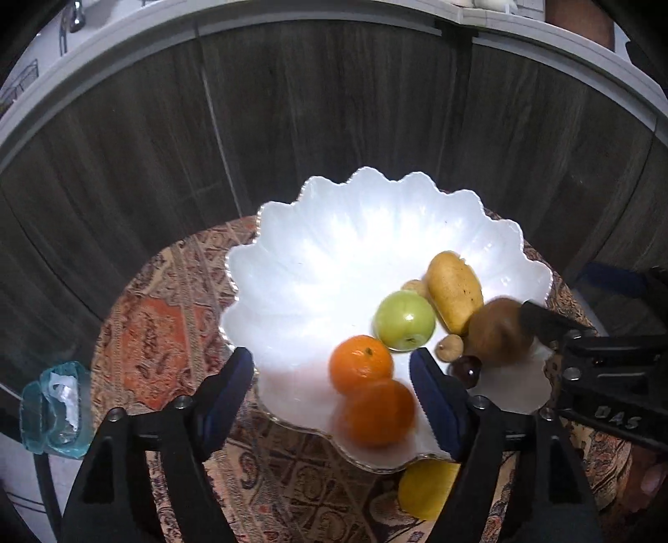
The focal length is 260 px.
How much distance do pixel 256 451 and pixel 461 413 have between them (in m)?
0.16

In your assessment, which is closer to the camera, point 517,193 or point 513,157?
point 513,157

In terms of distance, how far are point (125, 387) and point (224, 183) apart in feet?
1.03

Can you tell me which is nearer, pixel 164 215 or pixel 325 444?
pixel 325 444

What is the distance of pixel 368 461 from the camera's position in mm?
106

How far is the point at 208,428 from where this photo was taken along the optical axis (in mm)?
63

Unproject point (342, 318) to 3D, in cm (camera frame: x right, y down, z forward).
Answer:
(1.0, 3.1, 22.5)

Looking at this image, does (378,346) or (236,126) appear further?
(236,126)

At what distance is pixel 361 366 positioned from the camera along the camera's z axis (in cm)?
16.2

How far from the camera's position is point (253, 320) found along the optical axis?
0.595 ft

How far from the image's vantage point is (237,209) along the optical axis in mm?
398

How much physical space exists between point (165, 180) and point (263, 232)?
0.740 ft

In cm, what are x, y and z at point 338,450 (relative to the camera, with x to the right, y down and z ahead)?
(0.4, 8.8, 11.5)

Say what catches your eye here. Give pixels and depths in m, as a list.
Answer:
- patterned counter (166, 334): 0.222 m

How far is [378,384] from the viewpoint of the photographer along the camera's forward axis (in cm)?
14.4

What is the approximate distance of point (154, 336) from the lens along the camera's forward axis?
220mm

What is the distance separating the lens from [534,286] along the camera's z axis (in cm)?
18.3

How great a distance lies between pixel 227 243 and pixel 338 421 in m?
0.25
